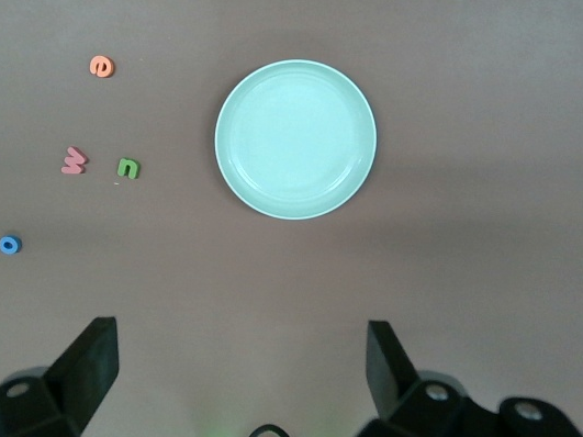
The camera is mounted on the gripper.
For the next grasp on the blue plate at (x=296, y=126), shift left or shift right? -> Right.
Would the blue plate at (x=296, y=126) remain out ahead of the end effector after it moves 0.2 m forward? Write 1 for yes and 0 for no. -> 1
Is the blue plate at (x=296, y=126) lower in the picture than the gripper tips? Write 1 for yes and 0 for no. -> 0.
